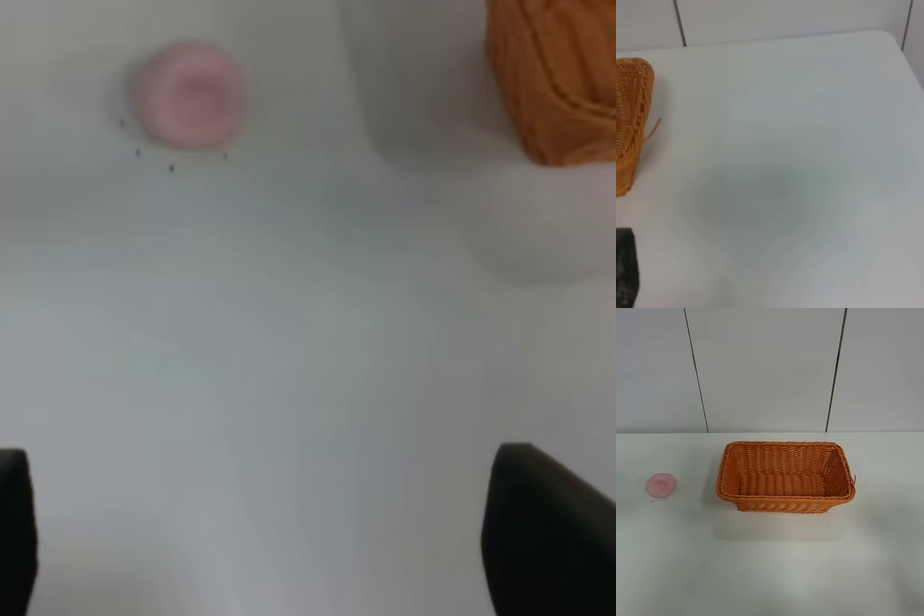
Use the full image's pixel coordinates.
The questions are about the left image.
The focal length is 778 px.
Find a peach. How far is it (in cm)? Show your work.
Position in the image: (191, 94)
Endpoints: (186, 41), (186, 149)
Apparent span = 149 − 41 = 108 px
Actual span ≈ 6.4 cm
Distance from the camera = focal length × actual span ÷ apparent span = 778 × 6.4 ÷ 108 = 46.1 cm
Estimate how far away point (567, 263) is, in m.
0.465
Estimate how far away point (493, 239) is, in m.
0.471
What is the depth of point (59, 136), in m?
0.495
